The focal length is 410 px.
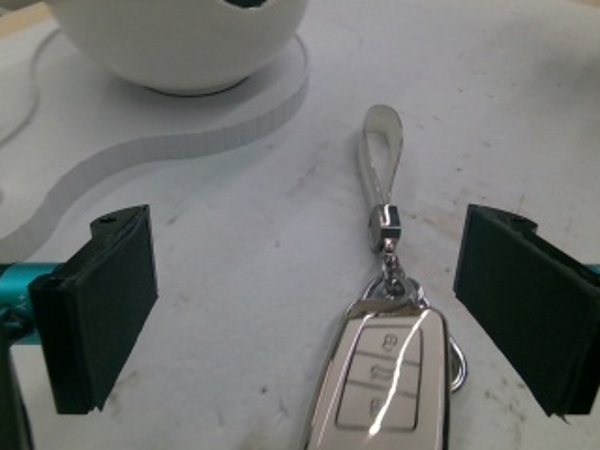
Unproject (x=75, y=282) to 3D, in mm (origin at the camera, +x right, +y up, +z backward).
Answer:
(-38, -10, -66)

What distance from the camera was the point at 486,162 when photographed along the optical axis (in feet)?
0.761

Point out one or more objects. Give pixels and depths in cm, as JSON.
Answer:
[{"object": "key fob", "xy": [379, 381], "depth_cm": 12.9}]

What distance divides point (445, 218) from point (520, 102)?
0.130m

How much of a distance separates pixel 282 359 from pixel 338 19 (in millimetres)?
286

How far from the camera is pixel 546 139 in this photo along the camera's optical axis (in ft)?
0.824

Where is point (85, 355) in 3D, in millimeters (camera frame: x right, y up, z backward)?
(-37, -23, -68)

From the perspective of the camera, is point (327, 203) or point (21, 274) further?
point (327, 203)

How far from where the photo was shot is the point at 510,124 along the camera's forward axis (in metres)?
0.257

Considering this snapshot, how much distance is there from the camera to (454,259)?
185 mm

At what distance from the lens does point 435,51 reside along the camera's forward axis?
1.021ft

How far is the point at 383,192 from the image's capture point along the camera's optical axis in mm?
200

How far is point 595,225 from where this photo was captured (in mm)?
208

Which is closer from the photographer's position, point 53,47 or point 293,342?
point 293,342

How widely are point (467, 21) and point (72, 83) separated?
1.023 feet

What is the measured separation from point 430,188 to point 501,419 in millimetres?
110

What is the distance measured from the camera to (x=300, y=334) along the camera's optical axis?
15.4cm

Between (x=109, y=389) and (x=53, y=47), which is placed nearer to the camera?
(x=109, y=389)
